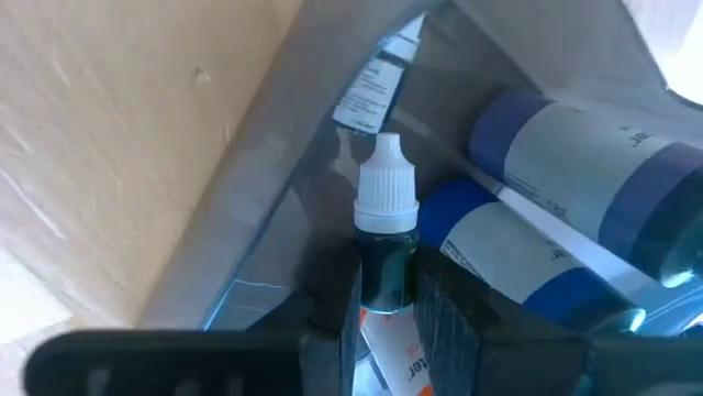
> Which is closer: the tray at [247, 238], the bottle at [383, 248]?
the bottle
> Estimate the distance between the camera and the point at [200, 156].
4.5 in
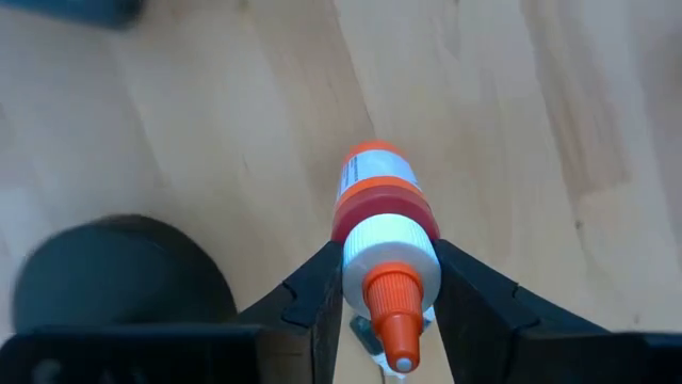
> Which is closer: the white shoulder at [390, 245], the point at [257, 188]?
the white shoulder at [390, 245]
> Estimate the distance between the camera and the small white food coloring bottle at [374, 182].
4.4 in
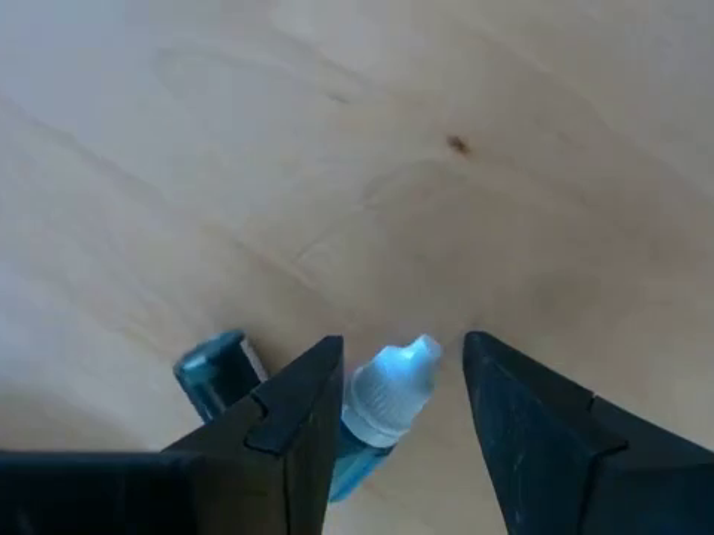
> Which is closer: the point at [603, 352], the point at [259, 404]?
the point at [259, 404]
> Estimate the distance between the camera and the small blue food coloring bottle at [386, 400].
4.2 in
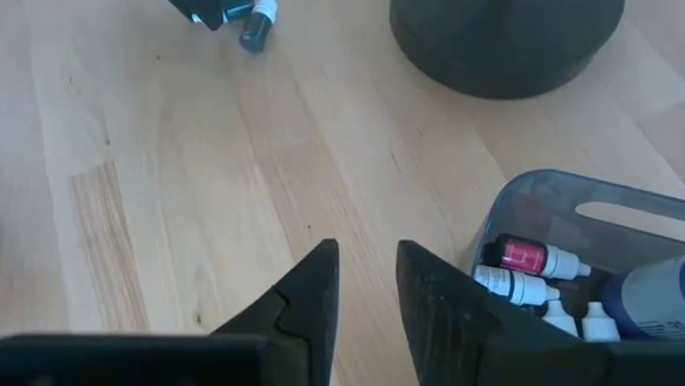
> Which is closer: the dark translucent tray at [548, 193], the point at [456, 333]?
the point at [456, 333]
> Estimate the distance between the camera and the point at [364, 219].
9.5 in
